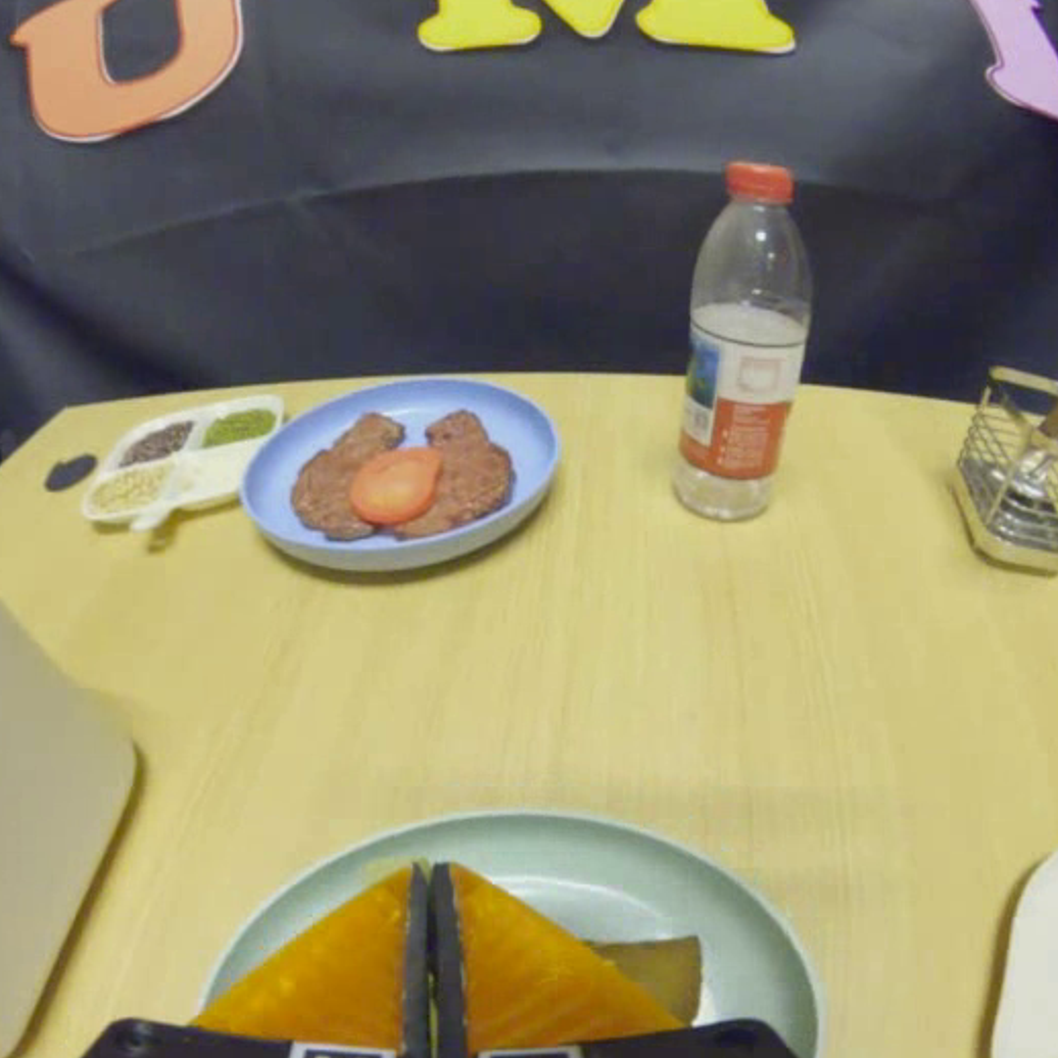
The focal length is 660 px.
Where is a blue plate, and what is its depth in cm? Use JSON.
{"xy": [413, 403], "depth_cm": 49.0}
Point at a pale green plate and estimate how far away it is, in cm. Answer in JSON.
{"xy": [621, 887], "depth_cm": 20.4}
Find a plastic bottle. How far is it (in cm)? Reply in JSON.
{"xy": [748, 284], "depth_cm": 26.5}
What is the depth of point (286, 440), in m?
0.459
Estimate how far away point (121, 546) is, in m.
0.428
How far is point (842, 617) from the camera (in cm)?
30.8
